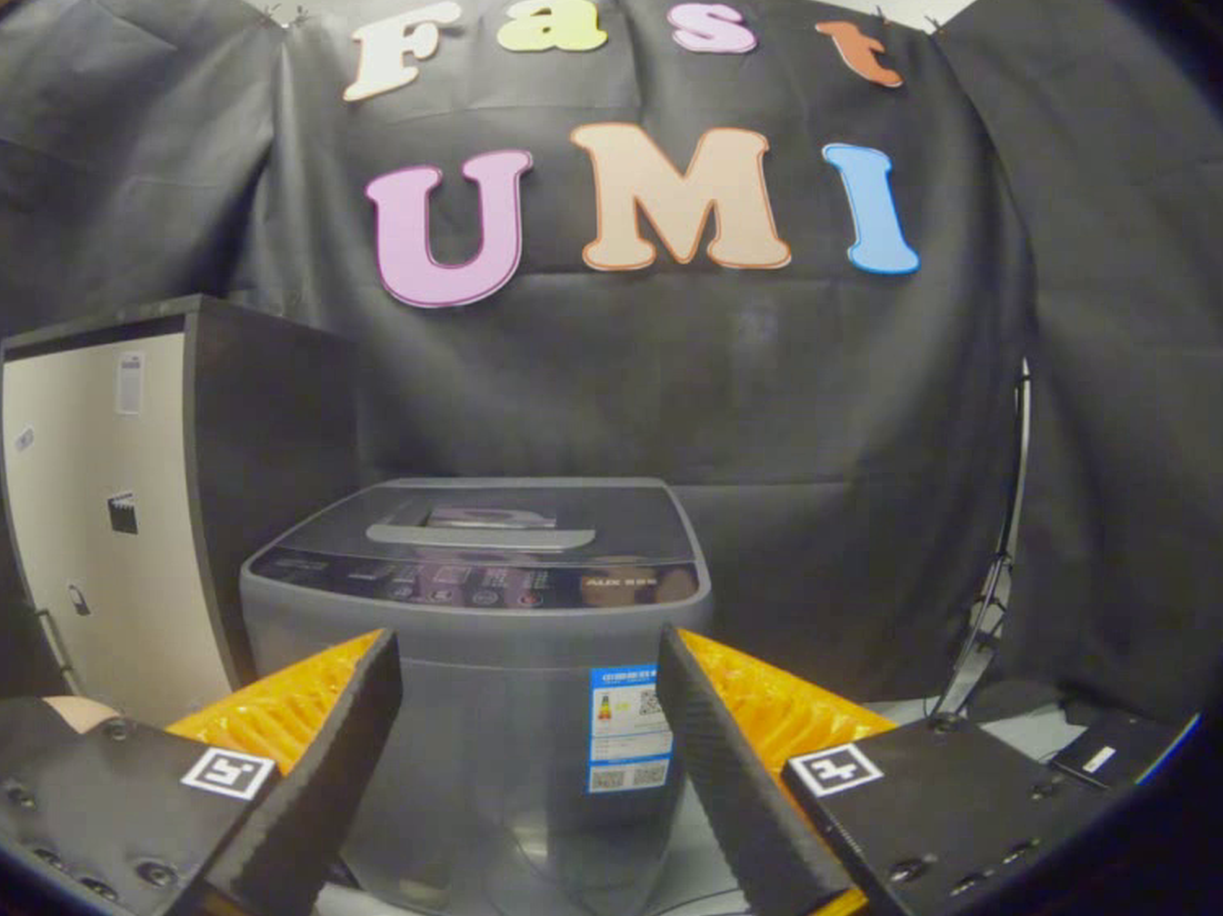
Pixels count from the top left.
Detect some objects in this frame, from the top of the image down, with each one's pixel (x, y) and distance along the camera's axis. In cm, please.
1. colorful wall letter: [633, 176], 73.5 cm
2. colorful wall letter: [879, 246], 71.8 cm
3. colorful wall letter: [410, 271], 83.6 cm

